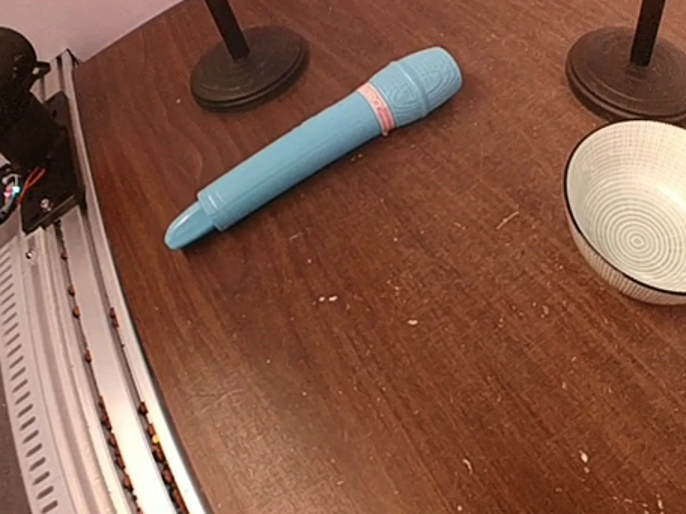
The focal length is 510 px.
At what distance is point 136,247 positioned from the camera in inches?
14.38

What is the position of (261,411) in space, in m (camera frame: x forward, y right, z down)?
(0.279, -0.047, 0.087)

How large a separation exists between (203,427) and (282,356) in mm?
63

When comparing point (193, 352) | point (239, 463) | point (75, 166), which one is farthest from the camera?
point (75, 166)

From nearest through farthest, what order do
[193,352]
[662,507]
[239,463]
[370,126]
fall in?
1. [662,507]
2. [239,463]
3. [193,352]
4. [370,126]

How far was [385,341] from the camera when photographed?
0.927 feet

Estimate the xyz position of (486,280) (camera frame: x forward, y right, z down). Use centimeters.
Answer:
(28.7, 8.3, 1.3)

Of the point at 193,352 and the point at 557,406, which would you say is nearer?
the point at 557,406

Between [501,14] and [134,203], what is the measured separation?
356 millimetres

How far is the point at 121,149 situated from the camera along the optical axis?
43.2cm

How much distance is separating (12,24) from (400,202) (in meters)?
0.558

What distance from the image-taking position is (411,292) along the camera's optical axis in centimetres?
29.4

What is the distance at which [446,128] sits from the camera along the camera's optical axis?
1.154 ft

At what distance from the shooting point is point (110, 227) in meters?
0.383

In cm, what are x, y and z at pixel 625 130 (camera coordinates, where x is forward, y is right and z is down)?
(25.2, 15.8, -7.4)

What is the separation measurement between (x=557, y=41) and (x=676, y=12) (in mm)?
142

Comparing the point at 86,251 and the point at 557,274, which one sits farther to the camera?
the point at 86,251

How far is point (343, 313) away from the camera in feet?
0.976

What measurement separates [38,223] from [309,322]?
0.909 ft

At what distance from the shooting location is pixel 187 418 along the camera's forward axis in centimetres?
28.7

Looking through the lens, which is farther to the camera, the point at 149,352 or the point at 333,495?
the point at 149,352

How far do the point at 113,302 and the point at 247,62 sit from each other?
0.761 ft

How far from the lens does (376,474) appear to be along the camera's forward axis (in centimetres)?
24.7
